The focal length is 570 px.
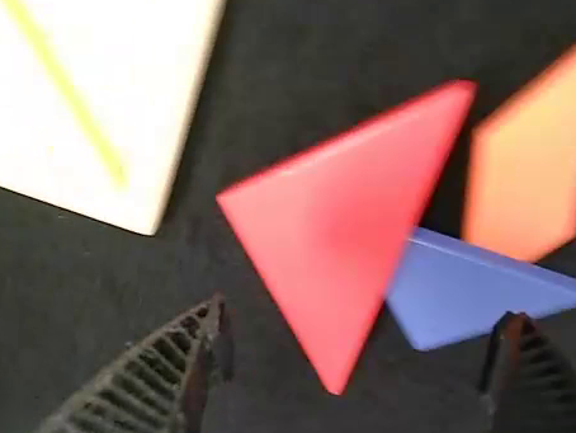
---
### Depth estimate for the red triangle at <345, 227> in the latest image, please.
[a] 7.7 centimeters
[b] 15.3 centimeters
[b]

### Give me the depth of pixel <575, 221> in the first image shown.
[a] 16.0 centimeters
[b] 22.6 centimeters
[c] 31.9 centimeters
[a]

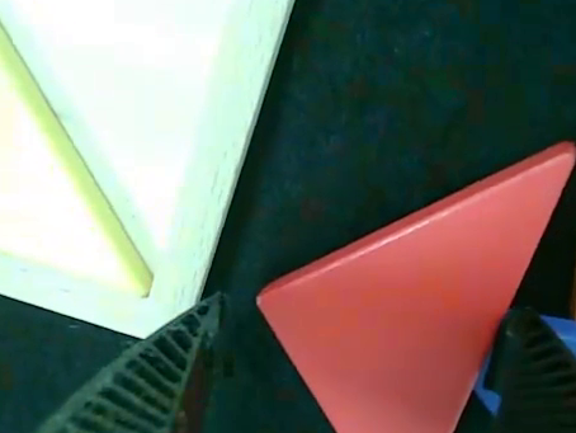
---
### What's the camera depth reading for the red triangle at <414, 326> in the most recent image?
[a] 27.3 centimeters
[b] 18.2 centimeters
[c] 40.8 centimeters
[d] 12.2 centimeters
[d]

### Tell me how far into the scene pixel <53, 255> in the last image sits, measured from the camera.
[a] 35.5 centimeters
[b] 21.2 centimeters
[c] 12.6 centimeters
[c]

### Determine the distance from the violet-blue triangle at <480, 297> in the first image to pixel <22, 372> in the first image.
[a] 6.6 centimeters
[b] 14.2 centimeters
[b]

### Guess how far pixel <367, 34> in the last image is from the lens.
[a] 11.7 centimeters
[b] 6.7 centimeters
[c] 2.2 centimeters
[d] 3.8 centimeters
[a]

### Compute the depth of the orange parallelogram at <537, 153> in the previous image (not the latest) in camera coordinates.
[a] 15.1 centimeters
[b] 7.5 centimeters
[a]

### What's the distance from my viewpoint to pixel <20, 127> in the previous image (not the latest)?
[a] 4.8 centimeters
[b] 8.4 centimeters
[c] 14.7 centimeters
[c]

